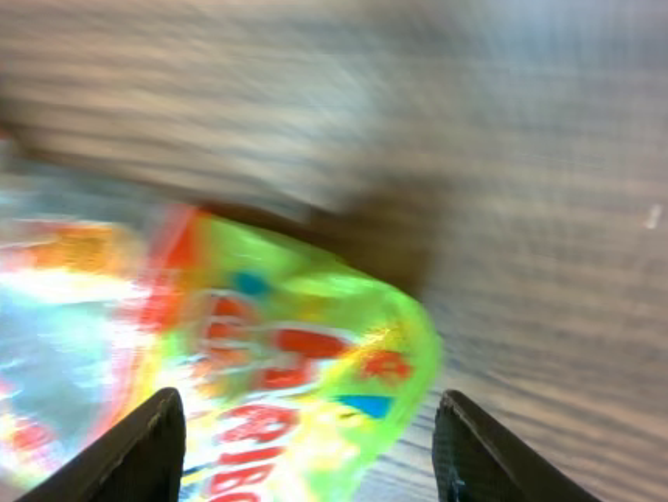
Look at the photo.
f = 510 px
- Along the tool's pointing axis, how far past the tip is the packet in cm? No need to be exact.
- 6cm.
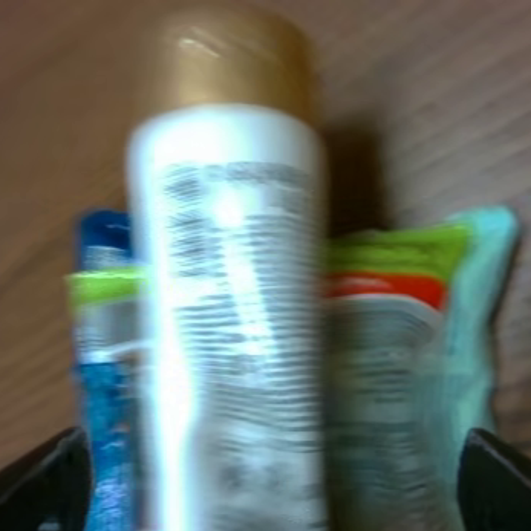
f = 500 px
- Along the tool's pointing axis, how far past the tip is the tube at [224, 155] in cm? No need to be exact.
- 4cm.
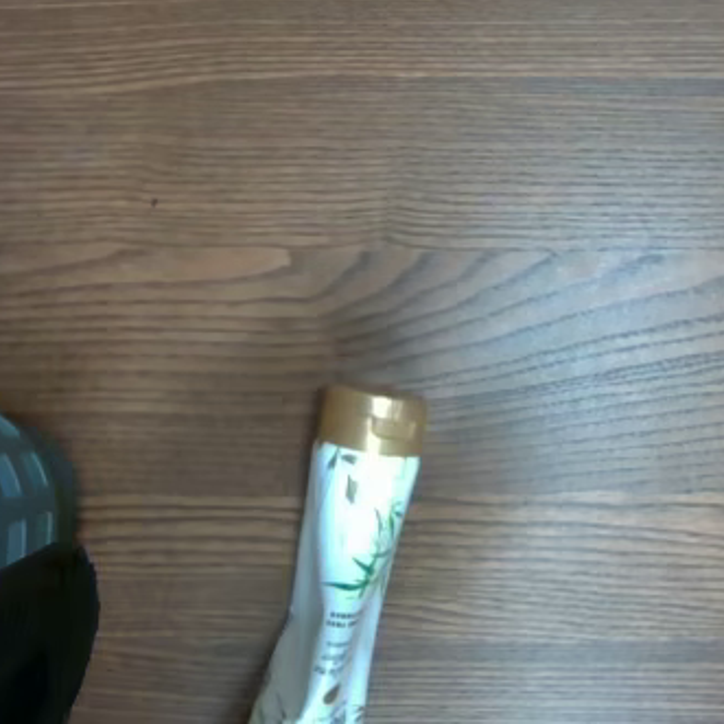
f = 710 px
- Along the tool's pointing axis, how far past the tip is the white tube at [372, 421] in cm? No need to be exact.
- 18cm.
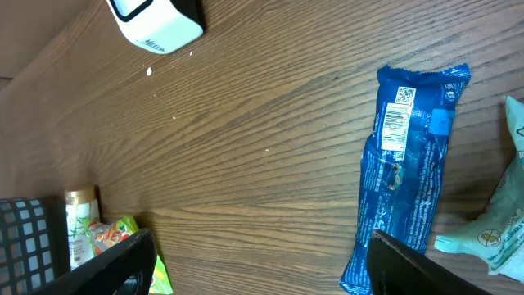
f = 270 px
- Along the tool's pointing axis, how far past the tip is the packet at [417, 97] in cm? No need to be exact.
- 11cm.
